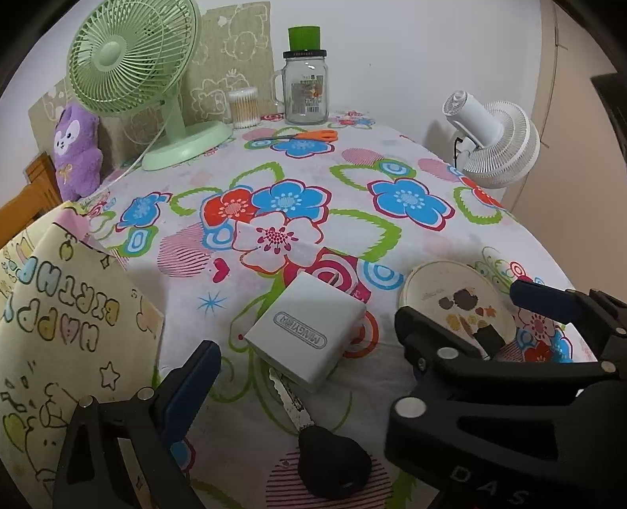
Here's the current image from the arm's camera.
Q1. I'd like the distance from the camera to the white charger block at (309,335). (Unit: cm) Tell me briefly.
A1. Roughly 10.0 cm from the viewpoint.

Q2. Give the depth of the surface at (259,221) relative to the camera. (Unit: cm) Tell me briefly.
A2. Depth: 19.5 cm.

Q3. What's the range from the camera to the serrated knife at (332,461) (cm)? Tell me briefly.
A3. It's about 7.6 cm away.

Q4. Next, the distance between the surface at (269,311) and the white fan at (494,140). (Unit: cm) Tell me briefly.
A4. Close to 68.0 cm.

